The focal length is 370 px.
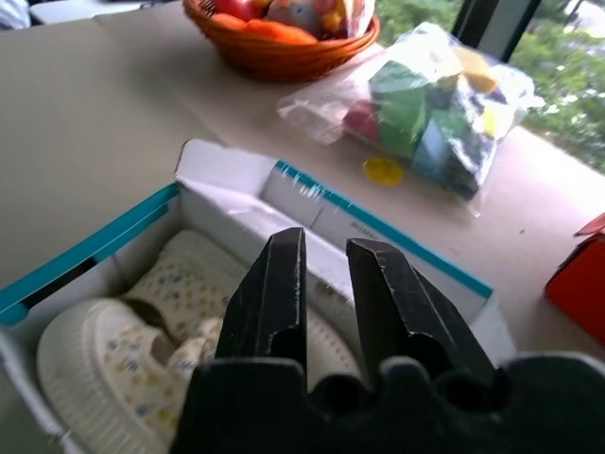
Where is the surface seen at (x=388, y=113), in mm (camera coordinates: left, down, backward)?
(-86, -107, -351)

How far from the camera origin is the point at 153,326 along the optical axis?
8.27 inches

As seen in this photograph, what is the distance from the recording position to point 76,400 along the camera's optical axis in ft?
0.545

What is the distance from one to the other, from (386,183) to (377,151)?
0.157 ft

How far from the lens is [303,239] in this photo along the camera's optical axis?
0.302 ft

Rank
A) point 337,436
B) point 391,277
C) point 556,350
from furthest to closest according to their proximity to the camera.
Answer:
point 556,350 > point 391,277 > point 337,436

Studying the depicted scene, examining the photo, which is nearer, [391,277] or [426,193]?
[391,277]

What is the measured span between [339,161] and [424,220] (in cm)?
10.2

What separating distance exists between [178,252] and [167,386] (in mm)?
84

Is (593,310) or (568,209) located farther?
(568,209)

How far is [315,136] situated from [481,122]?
0.531ft

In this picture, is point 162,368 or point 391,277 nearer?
point 391,277

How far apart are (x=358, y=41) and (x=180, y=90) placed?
0.210 metres

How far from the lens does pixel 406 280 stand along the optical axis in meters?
0.076

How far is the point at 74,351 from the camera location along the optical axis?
17.3cm

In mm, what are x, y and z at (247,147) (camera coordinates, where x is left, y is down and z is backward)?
(50, -79, -371)

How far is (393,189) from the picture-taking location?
0.359 meters

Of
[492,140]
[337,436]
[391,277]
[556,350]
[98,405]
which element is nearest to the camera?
[337,436]

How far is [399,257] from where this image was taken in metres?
0.083

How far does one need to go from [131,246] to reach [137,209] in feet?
0.075

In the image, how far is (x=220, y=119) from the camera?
0.395 meters

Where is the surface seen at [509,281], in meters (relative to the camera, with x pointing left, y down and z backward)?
(-0.177, 0.046, -0.308)

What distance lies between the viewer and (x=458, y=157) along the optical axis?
1.128 feet
